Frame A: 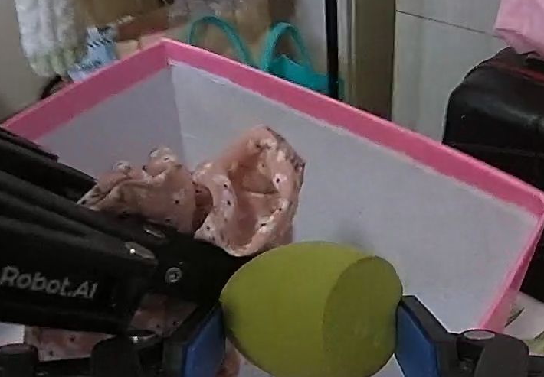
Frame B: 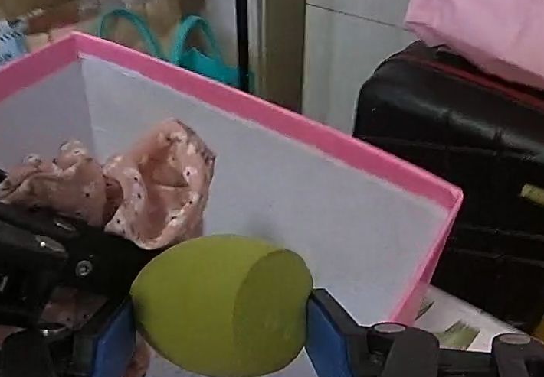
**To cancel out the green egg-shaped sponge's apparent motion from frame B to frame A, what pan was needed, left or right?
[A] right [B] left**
[A]

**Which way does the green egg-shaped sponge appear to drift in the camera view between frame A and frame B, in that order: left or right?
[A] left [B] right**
[A]

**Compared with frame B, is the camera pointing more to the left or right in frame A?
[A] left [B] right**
[A]

